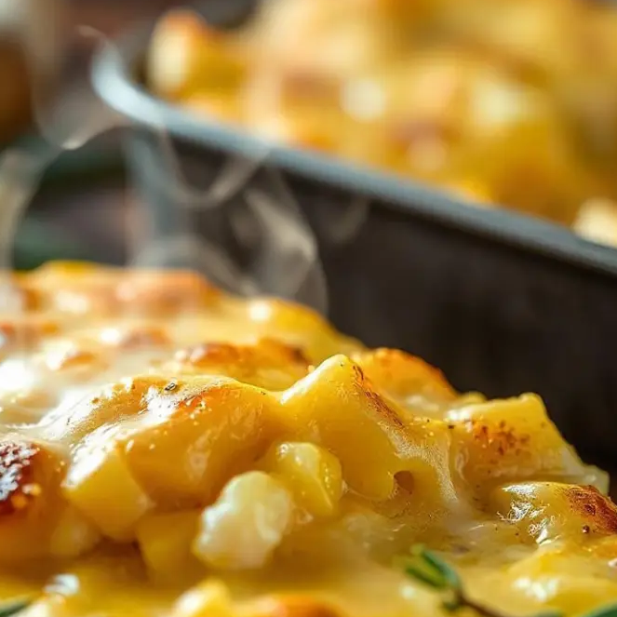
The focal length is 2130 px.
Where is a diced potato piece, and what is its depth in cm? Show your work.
Location: (181, 438)
Opposite edges: (70, 474), (278, 416)
Size in the image = √((278 - 70)² + (474 - 416)²) = 216 px
Physical size ≈ 3.0 cm
Depth = focal length · physical size / size in the image = 2130 · 3.0 / 216 = 29.6 cm
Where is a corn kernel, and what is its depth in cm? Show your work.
Location: (245, 523)
Opposite edges: (207, 564), (280, 483)
Size in the image = √((280 - 207)² + (564 - 483)²) = 109 px
Physical size ≈ 1.4 cm
Depth = focal length · physical size / size in the image = 2130 · 1.4 / 109 = 27.4 cm
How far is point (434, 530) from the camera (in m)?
0.30
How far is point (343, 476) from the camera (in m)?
0.30
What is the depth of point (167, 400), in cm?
29.8
